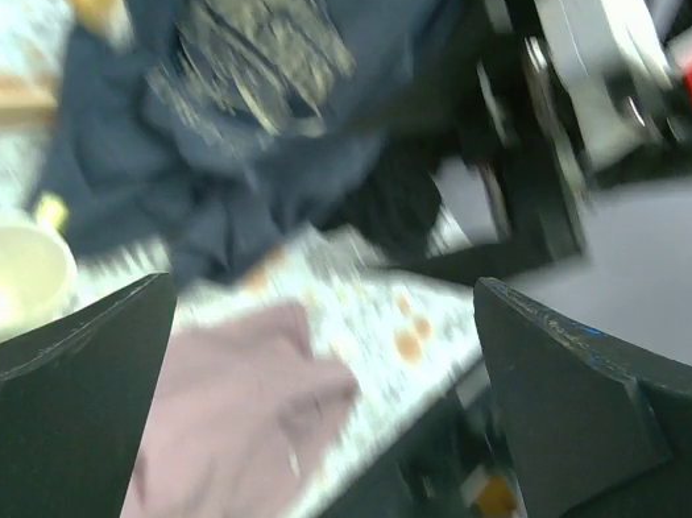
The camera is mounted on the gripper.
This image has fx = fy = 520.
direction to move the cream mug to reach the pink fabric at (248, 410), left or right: right
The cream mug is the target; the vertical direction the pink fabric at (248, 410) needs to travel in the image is up.
